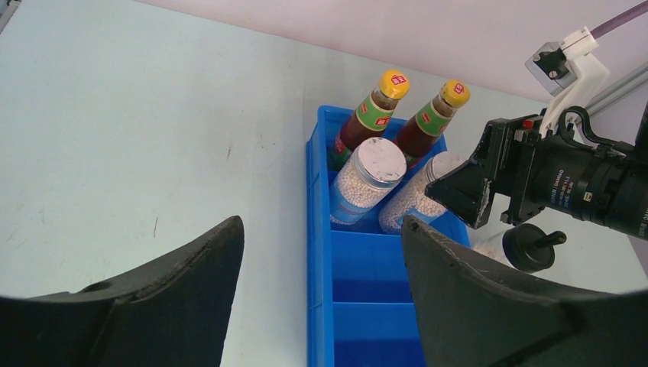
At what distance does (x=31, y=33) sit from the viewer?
45.9 centimetres

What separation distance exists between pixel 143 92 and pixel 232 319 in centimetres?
34.2

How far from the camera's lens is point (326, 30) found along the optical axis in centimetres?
61.0

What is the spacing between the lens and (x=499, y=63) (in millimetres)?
686

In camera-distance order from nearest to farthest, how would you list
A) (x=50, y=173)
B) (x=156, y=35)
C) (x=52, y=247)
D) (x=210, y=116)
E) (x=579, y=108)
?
(x=579, y=108) < (x=52, y=247) < (x=50, y=173) < (x=210, y=116) < (x=156, y=35)

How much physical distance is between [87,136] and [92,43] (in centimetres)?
16.4

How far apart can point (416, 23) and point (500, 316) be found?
0.640m

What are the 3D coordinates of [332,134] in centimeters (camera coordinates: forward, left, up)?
(46.6, -0.9, 7.2)

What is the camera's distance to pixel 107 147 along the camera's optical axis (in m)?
0.419

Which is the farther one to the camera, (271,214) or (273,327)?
(271,214)

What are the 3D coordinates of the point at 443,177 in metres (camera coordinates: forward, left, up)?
(0.333, -0.120, 0.008)

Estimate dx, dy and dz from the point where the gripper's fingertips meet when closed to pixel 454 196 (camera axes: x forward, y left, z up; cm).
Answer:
(17.3, -12.8, 0.7)

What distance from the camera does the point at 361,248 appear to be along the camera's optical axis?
45.5 centimetres

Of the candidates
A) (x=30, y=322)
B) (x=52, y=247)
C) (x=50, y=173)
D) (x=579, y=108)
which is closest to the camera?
(x=30, y=322)

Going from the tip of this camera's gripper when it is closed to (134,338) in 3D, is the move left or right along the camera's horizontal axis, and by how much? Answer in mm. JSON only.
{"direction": "left", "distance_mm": 36}

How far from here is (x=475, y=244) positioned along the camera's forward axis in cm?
52.1

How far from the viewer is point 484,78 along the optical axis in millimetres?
721

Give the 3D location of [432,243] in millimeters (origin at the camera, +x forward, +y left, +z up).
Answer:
(107, -35, -19)

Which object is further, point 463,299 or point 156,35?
point 156,35

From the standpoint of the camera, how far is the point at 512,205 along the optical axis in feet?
0.948

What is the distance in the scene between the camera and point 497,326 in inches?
2.65

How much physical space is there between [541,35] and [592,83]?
1.586 ft

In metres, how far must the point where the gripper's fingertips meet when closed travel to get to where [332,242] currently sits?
0.288

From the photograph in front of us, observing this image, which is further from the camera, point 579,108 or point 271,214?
point 271,214

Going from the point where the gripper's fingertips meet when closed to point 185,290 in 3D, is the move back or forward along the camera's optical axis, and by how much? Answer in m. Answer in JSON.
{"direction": "back", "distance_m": 0.063}

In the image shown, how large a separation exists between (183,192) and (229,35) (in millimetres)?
310

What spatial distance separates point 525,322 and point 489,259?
1.52 inches
